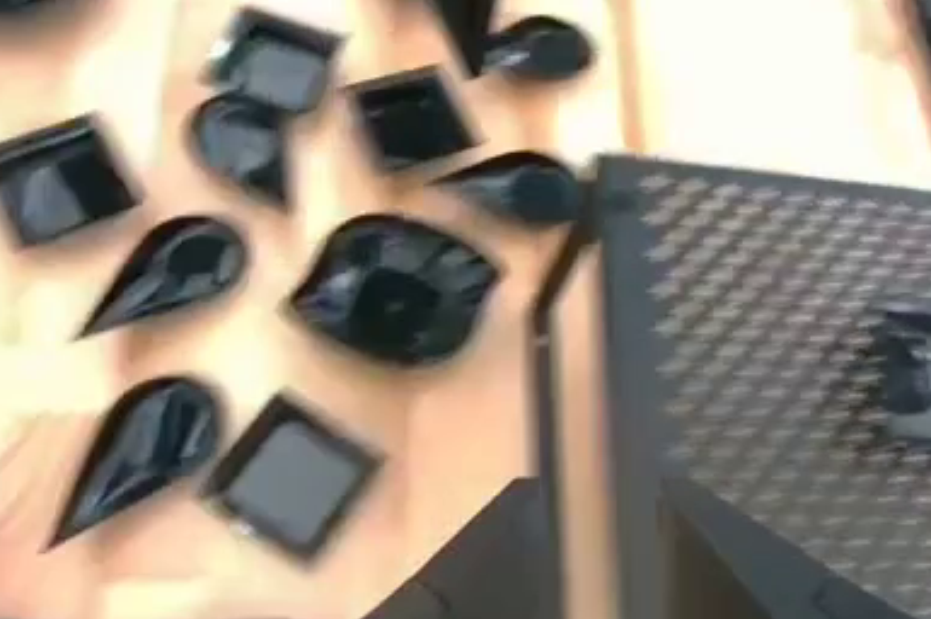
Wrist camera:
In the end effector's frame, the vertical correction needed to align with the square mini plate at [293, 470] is 12cm down.
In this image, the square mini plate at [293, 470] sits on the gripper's left.
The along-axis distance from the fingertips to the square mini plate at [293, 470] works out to 24cm.
